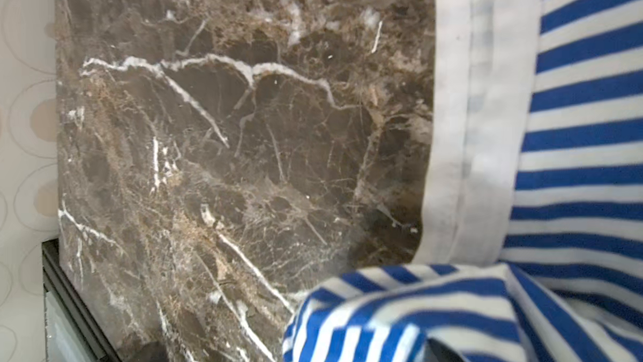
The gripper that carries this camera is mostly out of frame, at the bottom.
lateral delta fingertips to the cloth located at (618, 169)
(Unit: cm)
7.4 to the right
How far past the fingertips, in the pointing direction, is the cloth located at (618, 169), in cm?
1.1
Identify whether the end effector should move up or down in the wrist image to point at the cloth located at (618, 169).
up
